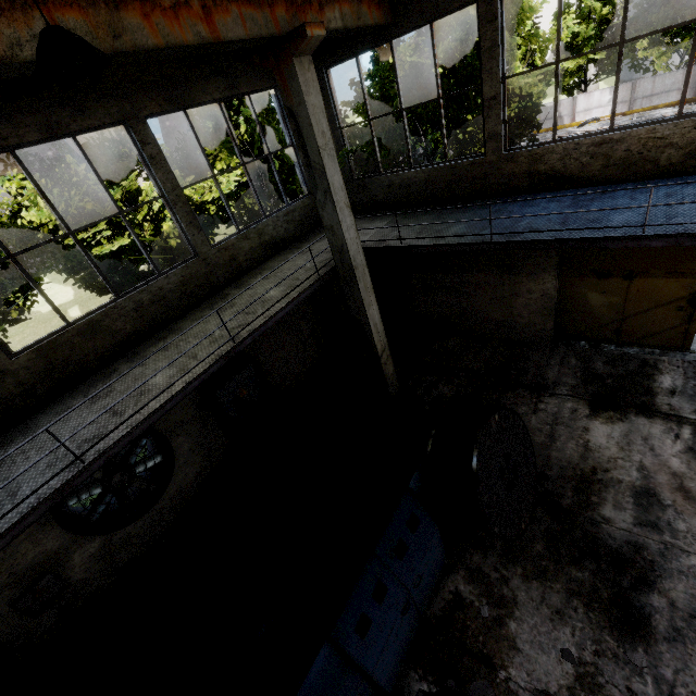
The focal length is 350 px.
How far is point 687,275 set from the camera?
7293 millimetres

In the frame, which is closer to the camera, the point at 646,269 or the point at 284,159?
the point at 646,269

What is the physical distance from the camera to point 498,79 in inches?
269

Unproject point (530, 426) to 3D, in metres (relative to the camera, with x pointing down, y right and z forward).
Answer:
(1.74, 4.03, 7.69)

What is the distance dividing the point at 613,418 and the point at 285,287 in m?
7.41

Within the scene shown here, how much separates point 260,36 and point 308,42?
0.75 metres

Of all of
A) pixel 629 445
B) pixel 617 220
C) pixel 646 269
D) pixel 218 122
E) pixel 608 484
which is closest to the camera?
pixel 617 220

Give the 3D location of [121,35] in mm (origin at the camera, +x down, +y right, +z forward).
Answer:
(-3260, -2364, 3629)

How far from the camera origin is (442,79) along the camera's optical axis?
10.1 meters

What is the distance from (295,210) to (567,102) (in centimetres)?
2315

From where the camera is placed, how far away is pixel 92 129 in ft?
19.6

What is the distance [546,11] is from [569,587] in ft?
332

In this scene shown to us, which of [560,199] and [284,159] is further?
[284,159]

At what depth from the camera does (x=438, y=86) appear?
295 inches

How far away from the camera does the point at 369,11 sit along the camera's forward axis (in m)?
6.60

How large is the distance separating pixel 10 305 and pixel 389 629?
21.5 meters

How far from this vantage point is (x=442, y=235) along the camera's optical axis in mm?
7195

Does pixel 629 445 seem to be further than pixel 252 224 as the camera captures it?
No

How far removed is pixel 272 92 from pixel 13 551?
11036 millimetres

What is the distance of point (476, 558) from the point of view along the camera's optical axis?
5.93 metres

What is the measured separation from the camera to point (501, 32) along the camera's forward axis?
6445 mm

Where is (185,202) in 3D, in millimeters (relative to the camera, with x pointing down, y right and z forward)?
(-3052, -3418, 7316)

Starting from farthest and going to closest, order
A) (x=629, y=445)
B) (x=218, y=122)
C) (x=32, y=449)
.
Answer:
(x=218, y=122) → (x=629, y=445) → (x=32, y=449)
